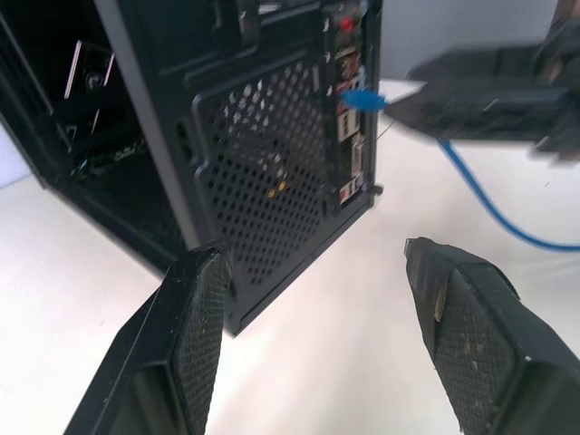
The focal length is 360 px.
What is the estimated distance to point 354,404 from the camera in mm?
204

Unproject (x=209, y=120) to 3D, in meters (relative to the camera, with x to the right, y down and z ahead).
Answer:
(-0.039, -0.048, 0.172)

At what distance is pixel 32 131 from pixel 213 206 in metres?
0.334

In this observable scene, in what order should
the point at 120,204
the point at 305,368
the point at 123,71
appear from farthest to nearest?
the point at 120,204 > the point at 305,368 > the point at 123,71

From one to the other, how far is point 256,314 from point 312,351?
0.051 m

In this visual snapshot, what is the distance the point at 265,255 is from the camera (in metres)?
0.249

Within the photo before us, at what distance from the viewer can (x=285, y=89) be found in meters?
0.205

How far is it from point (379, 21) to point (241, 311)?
22.6cm

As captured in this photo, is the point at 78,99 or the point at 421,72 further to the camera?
the point at 78,99

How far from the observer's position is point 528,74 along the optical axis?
0.160 meters

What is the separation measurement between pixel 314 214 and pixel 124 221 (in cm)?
19.4

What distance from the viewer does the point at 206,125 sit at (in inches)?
6.68

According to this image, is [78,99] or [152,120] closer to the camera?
[152,120]

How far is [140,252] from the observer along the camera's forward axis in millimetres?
309

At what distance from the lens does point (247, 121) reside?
0.626ft

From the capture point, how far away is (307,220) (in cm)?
27.4

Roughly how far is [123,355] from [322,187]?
0.731ft

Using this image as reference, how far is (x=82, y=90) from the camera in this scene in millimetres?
417

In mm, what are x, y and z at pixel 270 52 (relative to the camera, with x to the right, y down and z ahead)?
(-10, -88, 186)

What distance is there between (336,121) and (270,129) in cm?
6.8

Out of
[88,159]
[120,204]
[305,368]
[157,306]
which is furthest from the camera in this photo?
[88,159]

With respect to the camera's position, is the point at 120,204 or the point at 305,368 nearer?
the point at 305,368

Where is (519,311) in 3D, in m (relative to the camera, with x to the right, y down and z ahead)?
(0.041, 0.017, 0.064)
